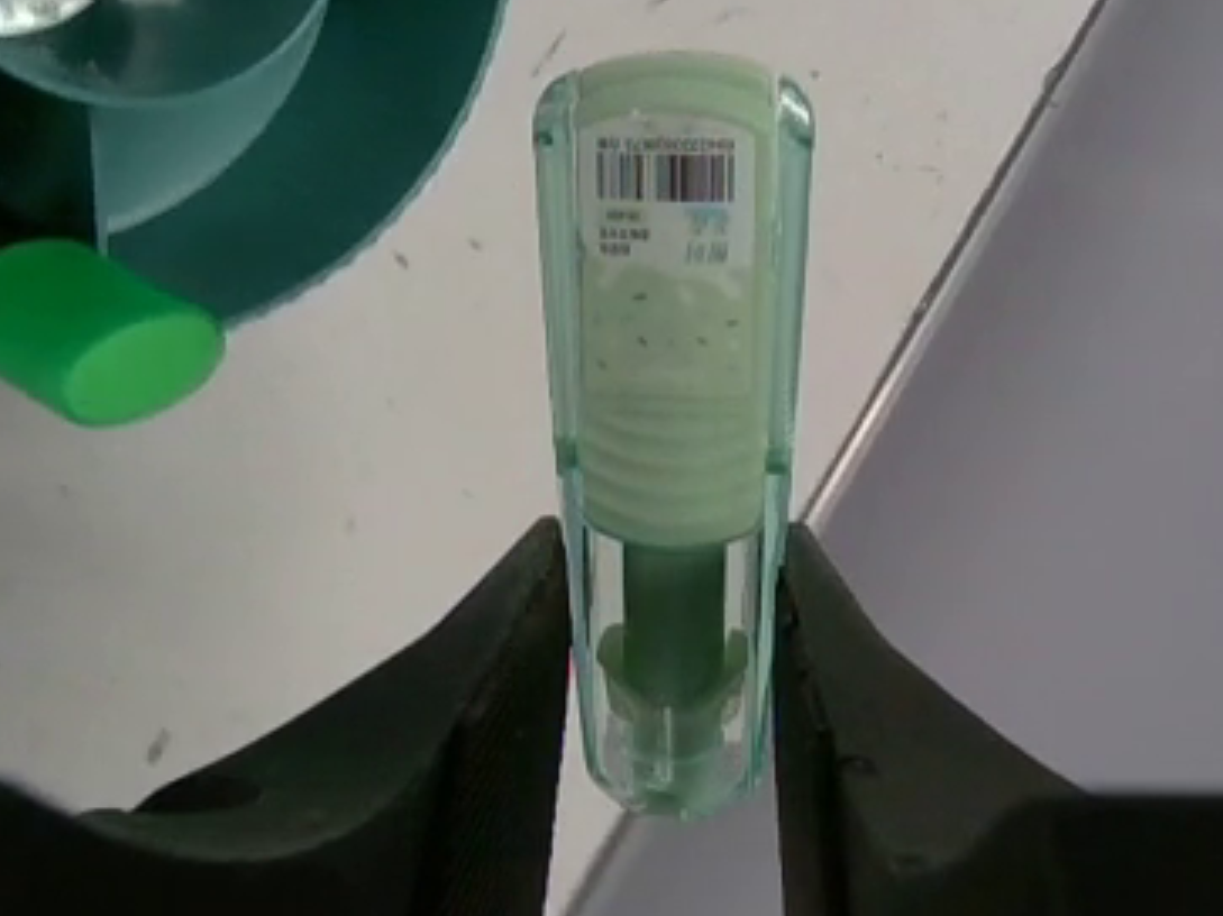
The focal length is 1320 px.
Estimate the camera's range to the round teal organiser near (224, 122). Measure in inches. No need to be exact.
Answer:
Approximately 11 inches.
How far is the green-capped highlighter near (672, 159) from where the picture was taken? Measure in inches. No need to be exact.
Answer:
I'd say 5 inches.
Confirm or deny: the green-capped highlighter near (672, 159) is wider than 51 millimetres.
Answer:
No
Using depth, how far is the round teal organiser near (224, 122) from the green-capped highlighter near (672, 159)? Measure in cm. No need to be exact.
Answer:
That's roughly 19 centimetres.
